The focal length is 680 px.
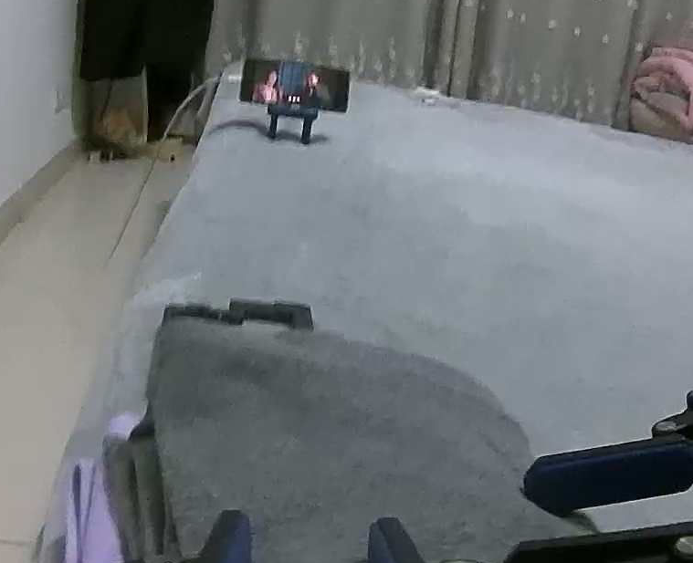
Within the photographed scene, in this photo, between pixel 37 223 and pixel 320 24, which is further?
pixel 320 24

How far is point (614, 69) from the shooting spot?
265.8 centimetres

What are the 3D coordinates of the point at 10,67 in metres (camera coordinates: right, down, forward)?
(-0.864, -0.591, 1.562)

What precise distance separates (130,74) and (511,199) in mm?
1758

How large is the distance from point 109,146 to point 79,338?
4.558 feet

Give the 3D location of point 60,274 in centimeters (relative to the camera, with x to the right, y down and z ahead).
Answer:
(-64.9, -2.9, 145.1)

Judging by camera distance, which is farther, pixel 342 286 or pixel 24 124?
pixel 24 124

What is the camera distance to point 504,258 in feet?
2.042

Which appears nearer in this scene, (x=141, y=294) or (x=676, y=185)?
(x=141, y=294)

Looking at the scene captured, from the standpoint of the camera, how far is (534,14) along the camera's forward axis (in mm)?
2526

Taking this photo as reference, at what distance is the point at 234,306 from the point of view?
413mm

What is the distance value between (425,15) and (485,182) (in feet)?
6.051

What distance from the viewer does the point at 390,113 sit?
4.309 ft

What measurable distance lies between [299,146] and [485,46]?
193.0 centimetres

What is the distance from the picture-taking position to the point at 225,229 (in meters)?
0.548

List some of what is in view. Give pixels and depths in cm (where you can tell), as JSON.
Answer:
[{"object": "grey fleece garment", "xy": [329, 463], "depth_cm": 18.0}, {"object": "blue stand", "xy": [295, 112], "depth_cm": 99.2}, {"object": "bed", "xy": [484, 234], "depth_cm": 67.5}, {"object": "lilac fabric", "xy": [91, 536]}]

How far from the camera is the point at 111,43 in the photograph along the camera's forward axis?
210.9 centimetres

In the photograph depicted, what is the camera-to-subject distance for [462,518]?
17.1 cm
